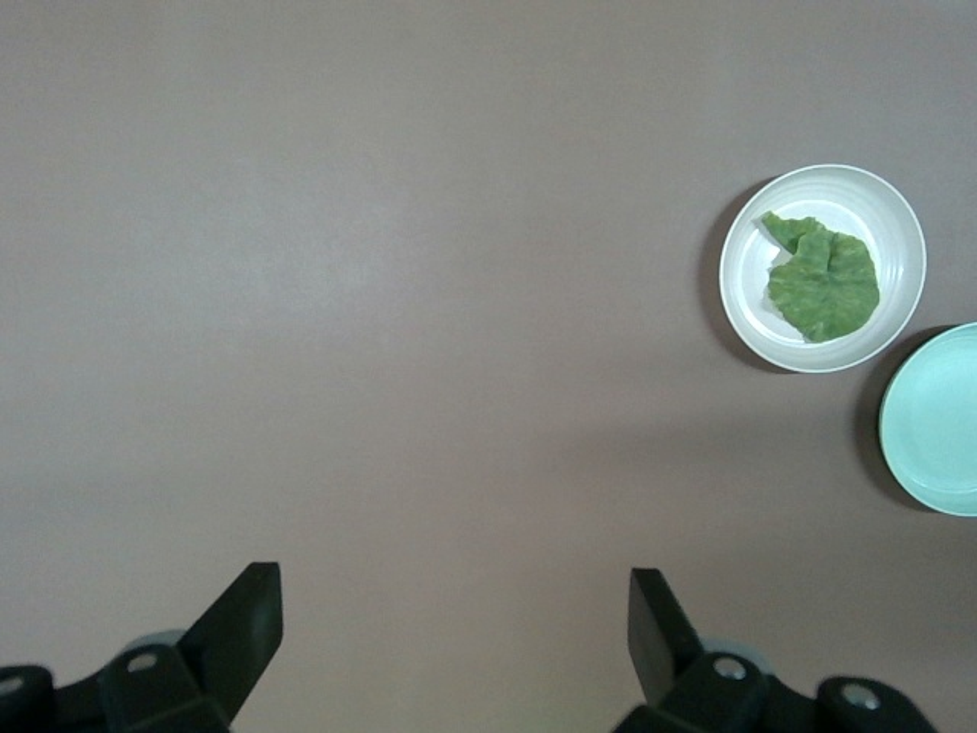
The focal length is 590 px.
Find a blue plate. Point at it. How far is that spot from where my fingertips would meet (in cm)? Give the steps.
Where the fingertips would meet: pixel (456, 596), depth ≈ 16.4 cm
Blue plate: pixel (927, 419), depth ≈ 59.9 cm
Ahead = object depth - fingertip depth = 59.9 - 16.4 = 43.5 cm
Right of the fingertips ≈ 45.4 cm
Down from the fingertips ≈ -1.5 cm
Distance = sqrt(ahead^2 + right^2 + down^2) = sqrt(43.5^2 + 45.4^2 + (-1.5)^2) = 62.9 cm
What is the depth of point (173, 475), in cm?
61.9
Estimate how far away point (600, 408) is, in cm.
60.7
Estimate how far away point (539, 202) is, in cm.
58.2
